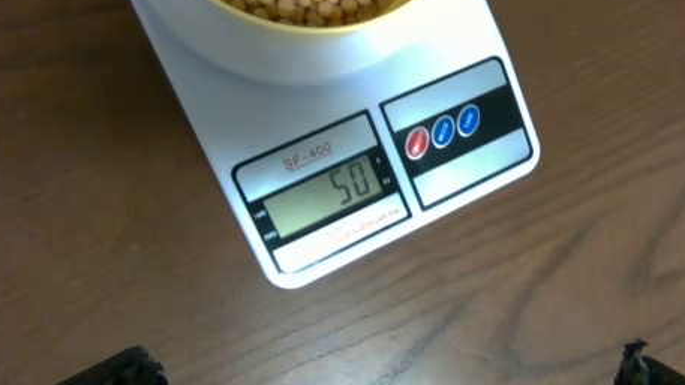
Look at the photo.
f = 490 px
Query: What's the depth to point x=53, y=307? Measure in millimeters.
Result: Around 224 mm.
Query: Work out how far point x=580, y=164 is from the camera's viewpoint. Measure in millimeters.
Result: Around 264 mm.
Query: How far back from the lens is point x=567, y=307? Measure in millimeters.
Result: Around 258 mm.
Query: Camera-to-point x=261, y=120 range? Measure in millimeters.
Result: Around 217 mm.
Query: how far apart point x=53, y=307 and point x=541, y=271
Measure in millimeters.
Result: Around 238 mm.
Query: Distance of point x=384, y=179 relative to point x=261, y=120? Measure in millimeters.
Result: Around 61 mm.
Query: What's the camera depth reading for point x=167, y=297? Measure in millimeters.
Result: Around 230 mm.
